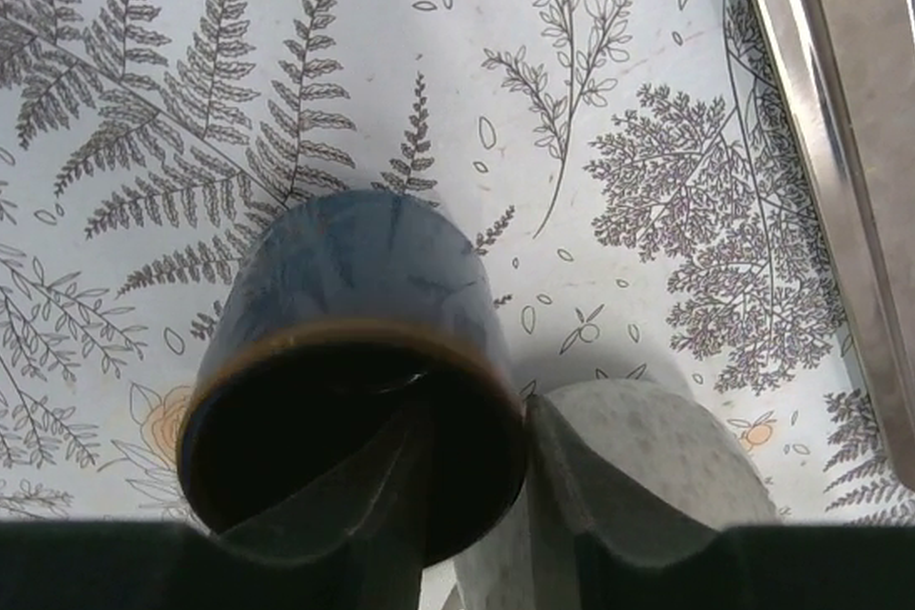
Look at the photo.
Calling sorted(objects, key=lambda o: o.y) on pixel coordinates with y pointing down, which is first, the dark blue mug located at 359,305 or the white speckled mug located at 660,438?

the dark blue mug

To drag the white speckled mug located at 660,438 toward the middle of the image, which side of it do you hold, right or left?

left

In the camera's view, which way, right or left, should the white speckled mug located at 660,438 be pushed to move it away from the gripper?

right

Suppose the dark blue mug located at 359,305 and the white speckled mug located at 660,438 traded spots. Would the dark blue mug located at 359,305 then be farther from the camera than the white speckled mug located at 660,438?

yes

